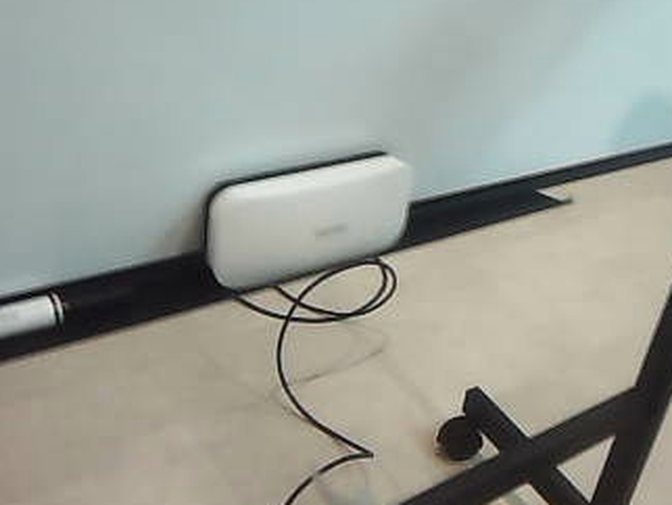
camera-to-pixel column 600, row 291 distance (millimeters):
1766
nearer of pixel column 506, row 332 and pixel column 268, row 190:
pixel column 268, row 190
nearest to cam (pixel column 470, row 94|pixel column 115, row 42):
pixel column 115, row 42
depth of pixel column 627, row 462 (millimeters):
1102
